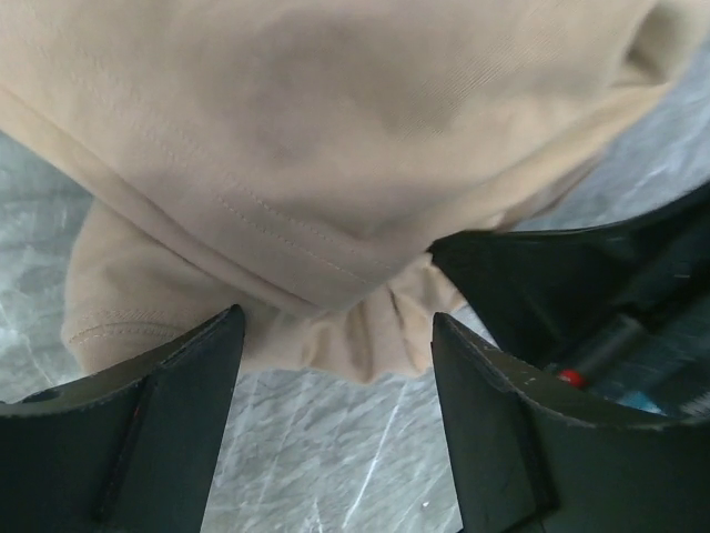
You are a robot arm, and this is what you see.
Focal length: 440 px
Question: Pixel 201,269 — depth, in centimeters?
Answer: approximately 13.5 cm

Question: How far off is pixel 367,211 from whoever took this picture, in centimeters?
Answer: approximately 12.8 cm

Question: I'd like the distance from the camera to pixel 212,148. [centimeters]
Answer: approximately 12.1 cm

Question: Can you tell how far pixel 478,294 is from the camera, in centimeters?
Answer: approximately 19.9 cm

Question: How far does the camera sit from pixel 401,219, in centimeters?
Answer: approximately 13.5 cm

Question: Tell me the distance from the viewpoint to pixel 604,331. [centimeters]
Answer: approximately 15.4 cm

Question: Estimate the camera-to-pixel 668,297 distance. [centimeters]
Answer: approximately 14.3 cm

